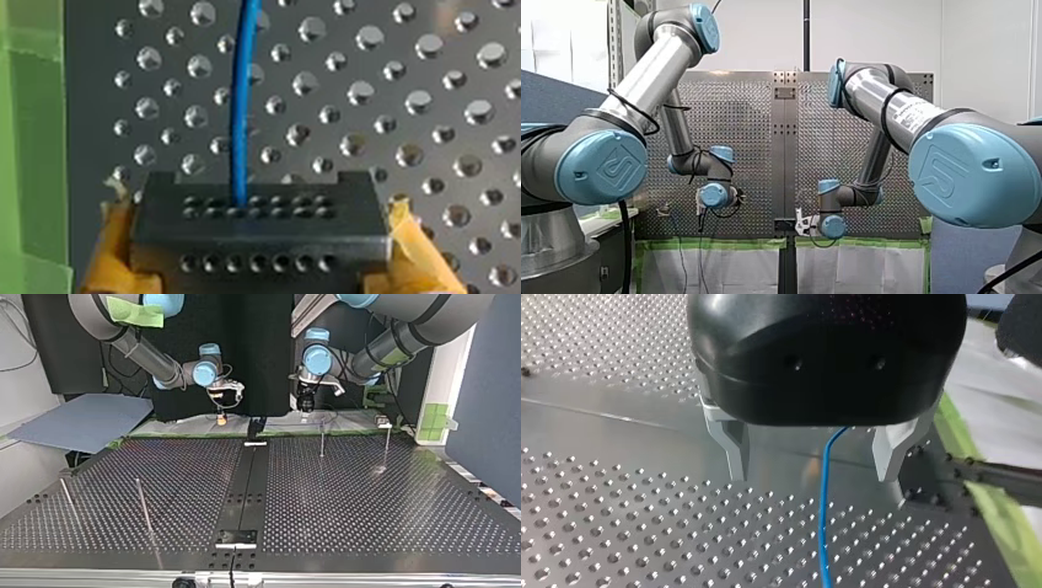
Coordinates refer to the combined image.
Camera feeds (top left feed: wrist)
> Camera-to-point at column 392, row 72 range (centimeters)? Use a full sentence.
Relative to the camera, the point at column 392, row 72 sits at a depth of 25.8cm.
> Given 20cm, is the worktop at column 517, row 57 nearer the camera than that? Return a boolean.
False
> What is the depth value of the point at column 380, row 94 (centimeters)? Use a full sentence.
The camera sees the point at column 380, row 94 at a depth of 25.8cm.
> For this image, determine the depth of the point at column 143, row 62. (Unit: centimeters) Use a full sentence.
The point at column 143, row 62 has a depth from the camera of 27.6cm.
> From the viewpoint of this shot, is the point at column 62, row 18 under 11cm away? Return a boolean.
False
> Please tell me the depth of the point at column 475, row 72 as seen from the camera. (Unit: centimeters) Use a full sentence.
The estimated depth of the point at column 475, row 72 from the camera is 24.8cm.
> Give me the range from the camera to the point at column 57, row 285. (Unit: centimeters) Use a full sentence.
Seen from the camera, the point at column 57, row 285 lies at a depth of 32.6cm.
